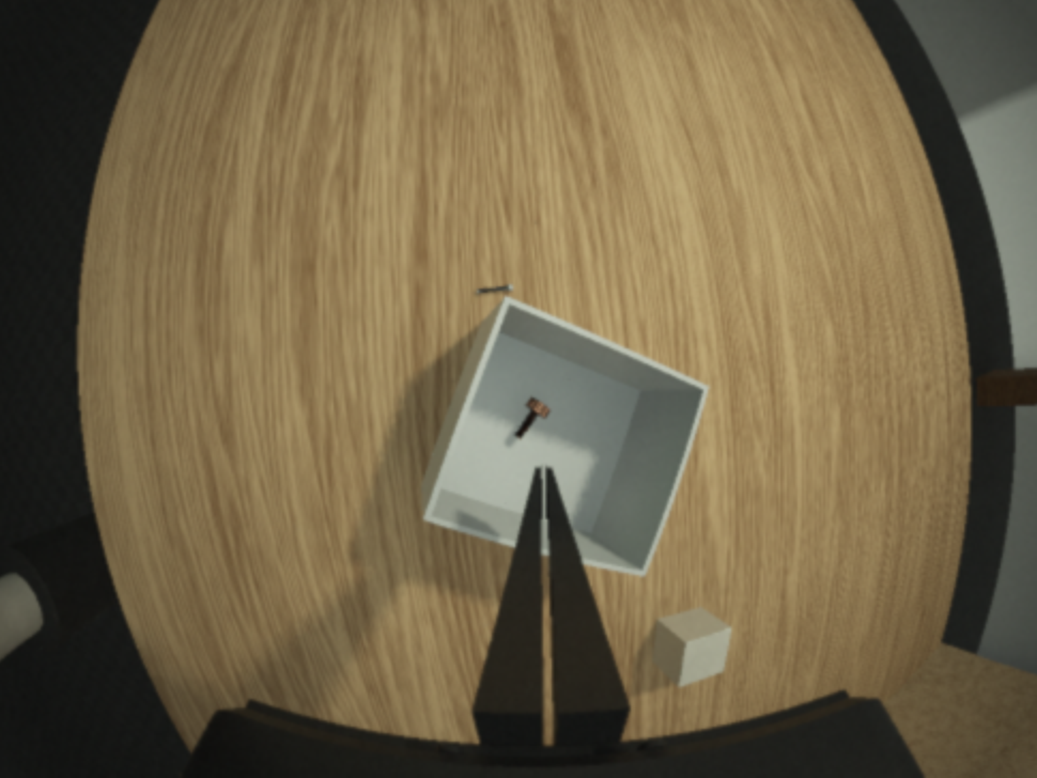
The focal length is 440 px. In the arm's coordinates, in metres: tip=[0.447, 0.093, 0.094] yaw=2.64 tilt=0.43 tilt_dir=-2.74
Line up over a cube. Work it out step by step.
Cube: at (691, 646)
Spot straight below the gripper: (502, 451)
Offset right in the picture ≈ 0.118 m
Offset up in the picture ≈ -0.142 m
Picture right, in the arm's axes = (cos(yaw), sin(yaw)) = (cos(2.64), sin(2.64)) = (-0.877, 0.481)
Picture up, in the arm's axes = (-sin(yaw), cos(yaw)) = (-0.481, -0.877)
Move = offset right × picture right + offset up × picture up = 0.118 × (-0.877, 0.481) + (-0.142) × (-0.481, -0.877) = (-0.035, 0.181) m
New position = tip + move = (0.447, 0.093) + (-0.035, 0.181) = (0.412, 0.274) m
Distance to move = √((-0.035)² + 0.181²) = 0.184 m
Lined up to begin with (within 0.02 m)? 0.184 ≥ 0.02, so no
